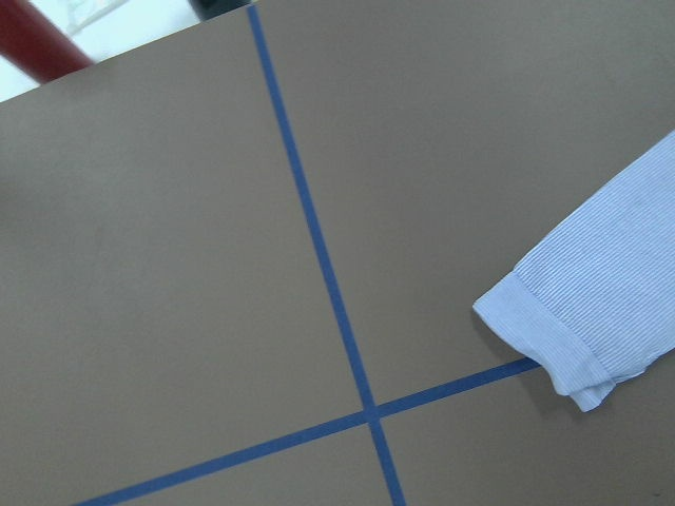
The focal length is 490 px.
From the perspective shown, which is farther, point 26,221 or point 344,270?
point 26,221

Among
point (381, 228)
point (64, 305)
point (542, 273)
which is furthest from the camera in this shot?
point (64, 305)

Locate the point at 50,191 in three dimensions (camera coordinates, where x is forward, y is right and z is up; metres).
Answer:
(0.478, -0.281, 0.063)

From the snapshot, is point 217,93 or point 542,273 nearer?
point 542,273

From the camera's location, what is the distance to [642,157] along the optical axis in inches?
15.87

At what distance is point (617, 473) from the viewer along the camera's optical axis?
36.5 centimetres

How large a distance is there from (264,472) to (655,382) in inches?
12.39

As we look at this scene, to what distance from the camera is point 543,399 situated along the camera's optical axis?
38.2 cm

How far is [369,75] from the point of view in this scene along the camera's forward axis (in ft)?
1.49

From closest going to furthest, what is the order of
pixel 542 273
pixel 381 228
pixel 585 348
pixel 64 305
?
pixel 585 348
pixel 542 273
pixel 381 228
pixel 64 305

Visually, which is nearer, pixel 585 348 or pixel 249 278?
pixel 585 348

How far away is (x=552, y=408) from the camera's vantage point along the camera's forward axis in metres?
0.38

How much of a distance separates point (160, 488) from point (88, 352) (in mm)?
136

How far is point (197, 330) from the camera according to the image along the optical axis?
0.43 meters

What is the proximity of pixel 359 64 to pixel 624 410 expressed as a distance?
0.37 metres

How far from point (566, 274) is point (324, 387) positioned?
217mm

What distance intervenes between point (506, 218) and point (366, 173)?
12.6 centimetres

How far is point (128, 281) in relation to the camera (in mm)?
449

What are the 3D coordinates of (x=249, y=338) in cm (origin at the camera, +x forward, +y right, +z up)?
(42.4, -7.7, -7.2)

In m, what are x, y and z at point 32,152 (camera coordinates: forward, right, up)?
(0.489, -0.306, 0.104)

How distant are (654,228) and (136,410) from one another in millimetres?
456

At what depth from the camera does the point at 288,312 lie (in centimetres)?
42.4

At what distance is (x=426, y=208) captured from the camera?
0.42 meters
